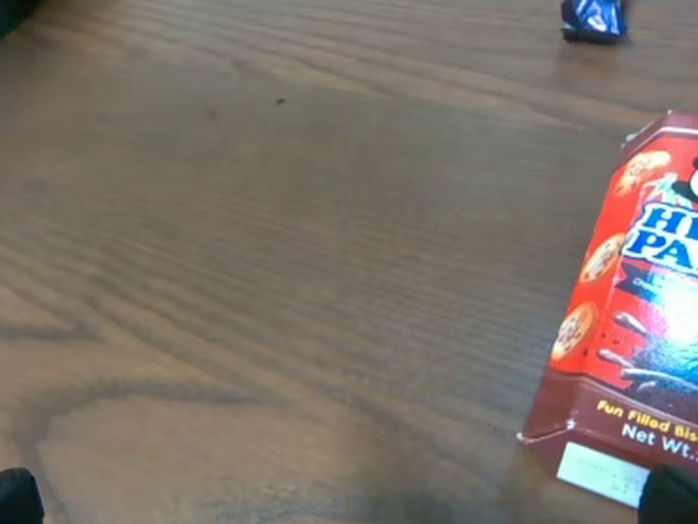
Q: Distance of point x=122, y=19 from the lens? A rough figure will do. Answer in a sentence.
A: The picture puts point x=122, y=19 at a depth of 42cm.
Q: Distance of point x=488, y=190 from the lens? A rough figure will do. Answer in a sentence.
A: The picture puts point x=488, y=190 at a depth of 28cm.
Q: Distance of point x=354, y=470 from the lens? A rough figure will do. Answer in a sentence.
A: The picture puts point x=354, y=470 at a depth of 21cm.
